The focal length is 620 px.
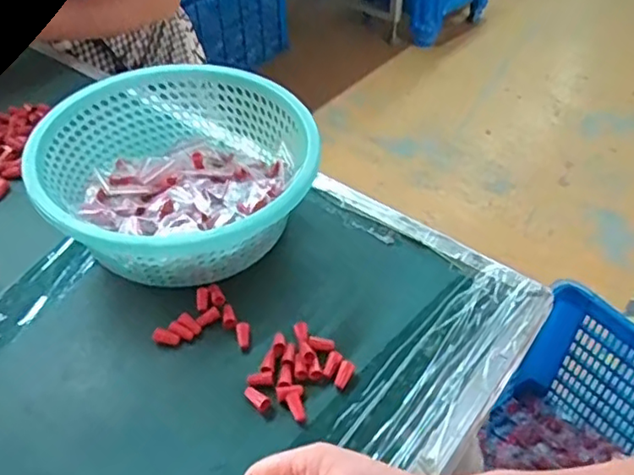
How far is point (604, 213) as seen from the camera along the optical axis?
63.51 inches

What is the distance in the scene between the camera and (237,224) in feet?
1.813

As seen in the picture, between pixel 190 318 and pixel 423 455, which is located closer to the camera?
pixel 423 455

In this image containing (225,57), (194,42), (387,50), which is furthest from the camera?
(387,50)

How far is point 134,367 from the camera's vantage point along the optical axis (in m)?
0.556

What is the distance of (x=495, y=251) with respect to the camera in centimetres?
173.2

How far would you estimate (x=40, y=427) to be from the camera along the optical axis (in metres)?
0.516

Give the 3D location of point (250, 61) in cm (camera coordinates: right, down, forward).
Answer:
(-24.0, -63.8, 224.3)

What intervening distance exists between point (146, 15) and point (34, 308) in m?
0.606

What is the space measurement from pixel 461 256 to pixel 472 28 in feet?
7.207

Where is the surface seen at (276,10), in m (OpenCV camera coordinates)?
(-0.150, -0.847, 2.313)

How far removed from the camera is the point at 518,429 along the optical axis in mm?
1277

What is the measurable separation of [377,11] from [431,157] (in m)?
0.816

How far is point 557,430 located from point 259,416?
3.196 ft

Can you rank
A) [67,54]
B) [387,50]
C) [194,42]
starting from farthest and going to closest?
[387,50] > [194,42] > [67,54]

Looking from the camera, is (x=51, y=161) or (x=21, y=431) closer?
(x=21, y=431)

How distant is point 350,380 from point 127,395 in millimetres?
193

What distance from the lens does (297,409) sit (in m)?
0.507

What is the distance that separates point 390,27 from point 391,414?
85.91 inches

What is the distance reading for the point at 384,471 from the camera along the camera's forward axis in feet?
1.128

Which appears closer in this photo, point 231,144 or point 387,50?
point 231,144

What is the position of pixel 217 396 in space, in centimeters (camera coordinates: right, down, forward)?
(-8.5, 13.6, 52.9)

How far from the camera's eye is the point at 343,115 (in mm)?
1948
